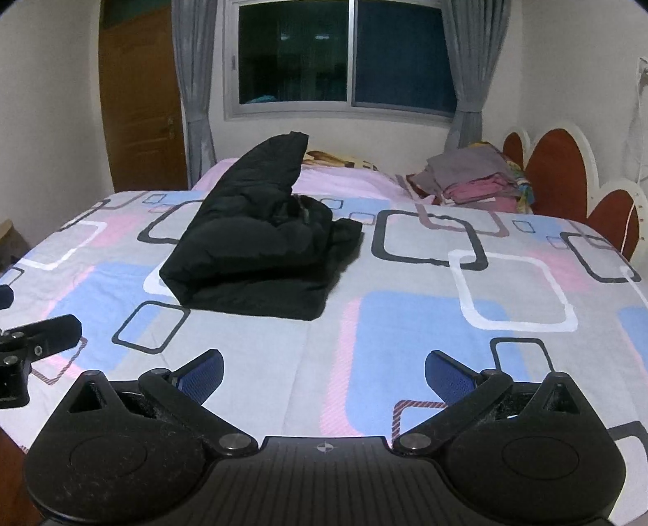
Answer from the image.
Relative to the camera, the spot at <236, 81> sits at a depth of one hundred eighty-five centimetres.
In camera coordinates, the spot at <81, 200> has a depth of one hundred ninety-four centimetres.
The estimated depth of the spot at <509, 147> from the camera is one hundred seventy-four centimetres.
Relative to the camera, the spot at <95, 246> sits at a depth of sixty-eight centimetres.
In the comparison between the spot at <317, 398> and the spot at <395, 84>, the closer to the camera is the spot at <317, 398>.
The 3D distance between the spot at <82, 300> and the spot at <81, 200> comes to two hundred eighteen centimetres.
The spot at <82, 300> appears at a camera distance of fifty centimetres.
